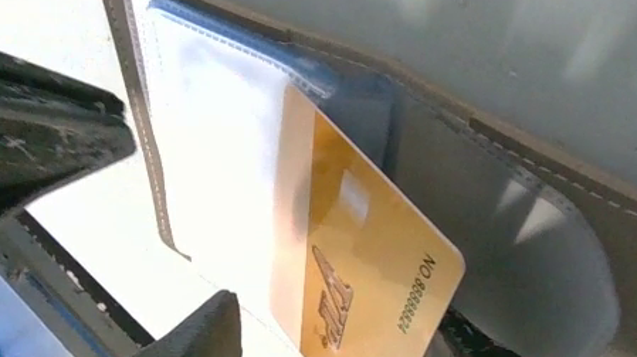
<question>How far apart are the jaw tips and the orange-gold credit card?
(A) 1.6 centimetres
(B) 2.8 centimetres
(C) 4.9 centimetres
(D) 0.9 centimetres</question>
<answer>(B)</answer>
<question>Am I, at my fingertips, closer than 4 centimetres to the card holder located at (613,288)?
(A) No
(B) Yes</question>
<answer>(A)</answer>
